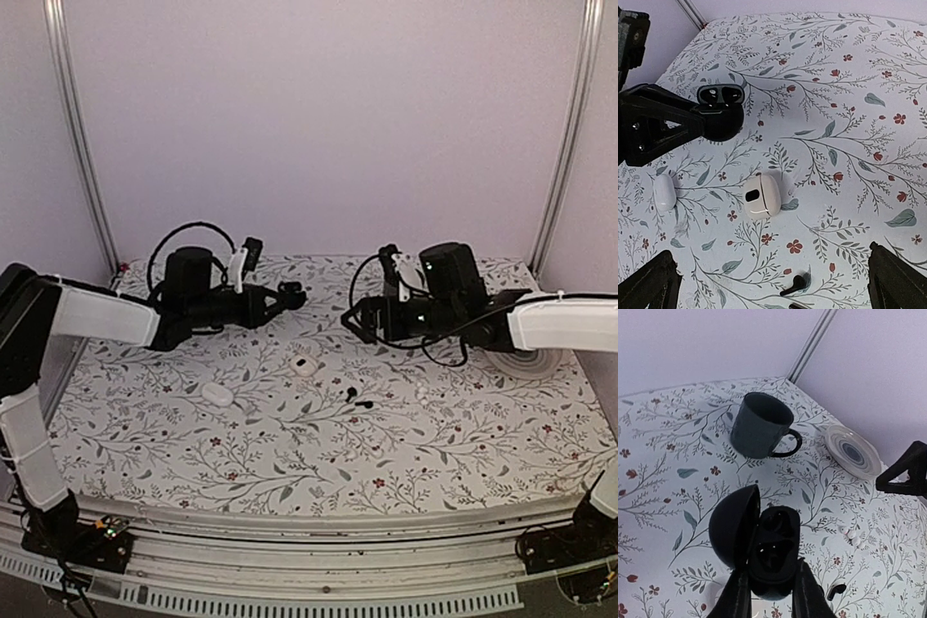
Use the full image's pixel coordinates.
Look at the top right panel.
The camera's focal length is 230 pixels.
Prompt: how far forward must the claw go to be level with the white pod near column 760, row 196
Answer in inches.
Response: Around 5.7 in forward.

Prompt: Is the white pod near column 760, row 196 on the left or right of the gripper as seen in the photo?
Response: For the white pod near column 760, row 196, it's left.

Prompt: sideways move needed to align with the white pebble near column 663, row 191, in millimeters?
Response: Roughly 166 mm to the left.

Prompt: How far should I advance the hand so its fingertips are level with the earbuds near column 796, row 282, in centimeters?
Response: The earbuds near column 796, row 282: 6.3 cm.

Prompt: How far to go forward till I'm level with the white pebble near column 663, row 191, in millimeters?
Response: I'd say 202 mm.

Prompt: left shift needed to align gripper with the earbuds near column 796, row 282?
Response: No.

